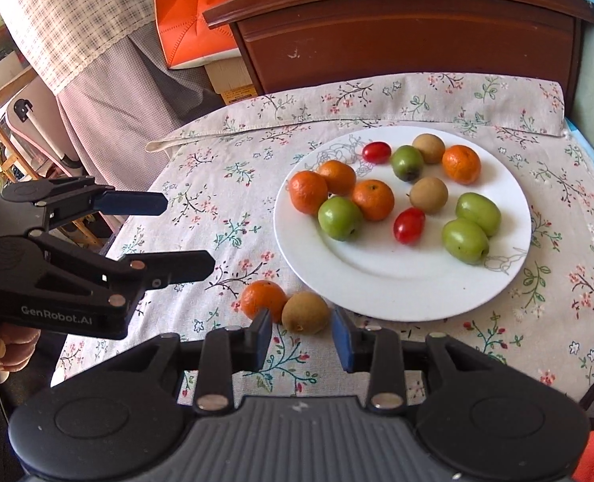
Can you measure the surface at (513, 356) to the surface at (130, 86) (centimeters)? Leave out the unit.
64.7
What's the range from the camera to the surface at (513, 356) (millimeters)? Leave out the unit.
132
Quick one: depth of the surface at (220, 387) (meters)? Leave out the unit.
0.062
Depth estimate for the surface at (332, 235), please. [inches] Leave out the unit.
7.9
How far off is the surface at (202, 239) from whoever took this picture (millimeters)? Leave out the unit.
264
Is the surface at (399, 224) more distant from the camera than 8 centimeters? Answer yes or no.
Yes
